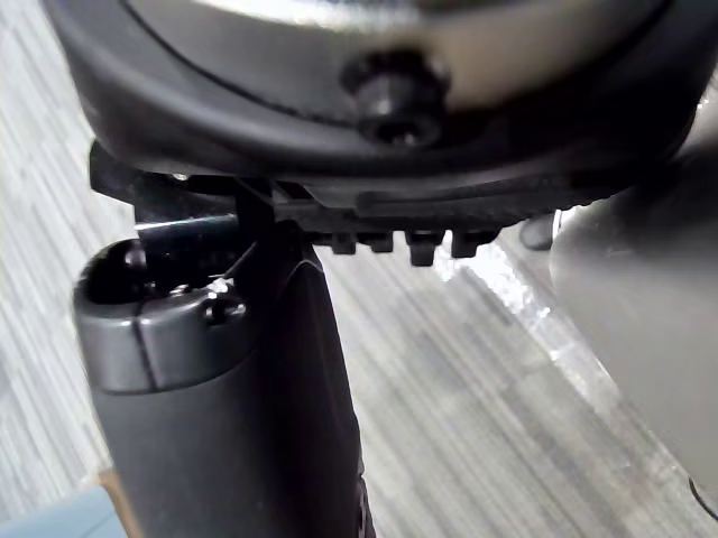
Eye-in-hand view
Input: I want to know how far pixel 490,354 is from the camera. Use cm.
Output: Depth: 65.8 cm.
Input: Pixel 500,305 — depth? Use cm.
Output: I'd estimate 63.9 cm.
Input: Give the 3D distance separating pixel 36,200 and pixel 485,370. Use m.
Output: Approximately 1.404 m.
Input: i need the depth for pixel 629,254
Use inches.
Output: Roughly 4.5 in.
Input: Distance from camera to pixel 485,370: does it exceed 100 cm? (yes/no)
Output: No
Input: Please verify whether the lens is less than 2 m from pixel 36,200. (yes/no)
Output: Yes
